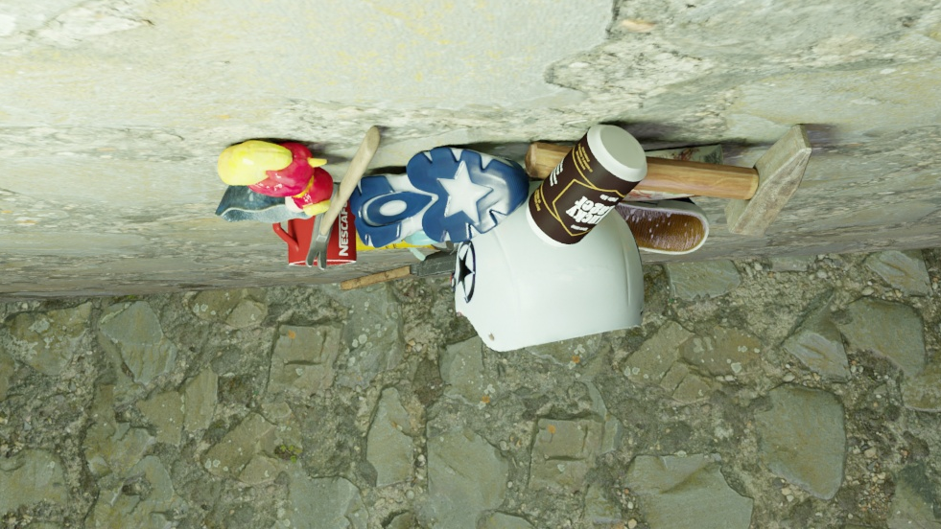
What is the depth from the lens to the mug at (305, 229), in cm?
115.4
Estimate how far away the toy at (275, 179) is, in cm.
89.7
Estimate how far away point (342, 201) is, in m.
0.95
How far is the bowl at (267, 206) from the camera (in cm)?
101.4
